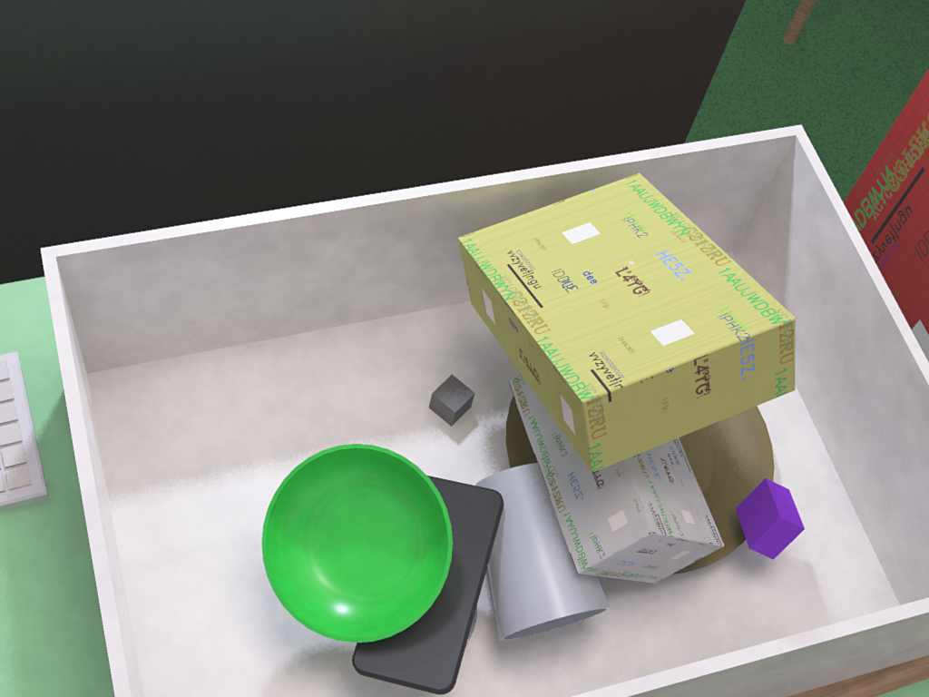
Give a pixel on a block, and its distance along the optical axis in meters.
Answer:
(769,518), 0.952 meters

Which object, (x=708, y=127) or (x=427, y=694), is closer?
(x=427, y=694)

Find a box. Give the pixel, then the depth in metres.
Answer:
(628, 319), 0.837 metres

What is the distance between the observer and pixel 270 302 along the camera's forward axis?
1005 mm

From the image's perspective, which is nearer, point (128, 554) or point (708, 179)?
point (128, 554)

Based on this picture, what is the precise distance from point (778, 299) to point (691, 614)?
0.963 ft

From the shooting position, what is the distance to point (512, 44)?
4.061ft

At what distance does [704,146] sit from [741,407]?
0.257 metres

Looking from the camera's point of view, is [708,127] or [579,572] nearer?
[579,572]

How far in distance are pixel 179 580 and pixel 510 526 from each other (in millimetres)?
252

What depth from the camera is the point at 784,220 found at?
1.063 m

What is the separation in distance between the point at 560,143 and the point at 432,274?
42.6 centimetres

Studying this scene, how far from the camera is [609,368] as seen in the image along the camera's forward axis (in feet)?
2.633

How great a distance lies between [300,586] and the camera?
34.57 inches

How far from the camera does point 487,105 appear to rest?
51.52 inches

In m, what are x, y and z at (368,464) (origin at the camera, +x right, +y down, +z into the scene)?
(-0.067, 0.081, 0.879)

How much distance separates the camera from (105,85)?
1115 mm

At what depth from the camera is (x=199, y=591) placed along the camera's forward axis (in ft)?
3.075

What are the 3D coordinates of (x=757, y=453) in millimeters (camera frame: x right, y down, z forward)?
(242, 87, 1038)
